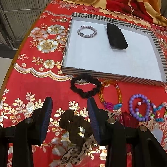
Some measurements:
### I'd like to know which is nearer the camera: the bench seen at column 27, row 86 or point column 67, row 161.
Point column 67, row 161.

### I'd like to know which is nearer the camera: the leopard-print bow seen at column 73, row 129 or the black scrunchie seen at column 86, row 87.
The leopard-print bow.

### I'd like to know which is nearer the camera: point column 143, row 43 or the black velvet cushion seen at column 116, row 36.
The black velvet cushion seen at column 116, row 36.

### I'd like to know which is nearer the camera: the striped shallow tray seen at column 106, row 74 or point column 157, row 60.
The striped shallow tray seen at column 106, row 74.

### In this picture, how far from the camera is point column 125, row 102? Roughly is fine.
Point column 125, row 102 sits about 26 centimeters away.

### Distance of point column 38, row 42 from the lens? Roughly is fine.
30 centimeters or so.

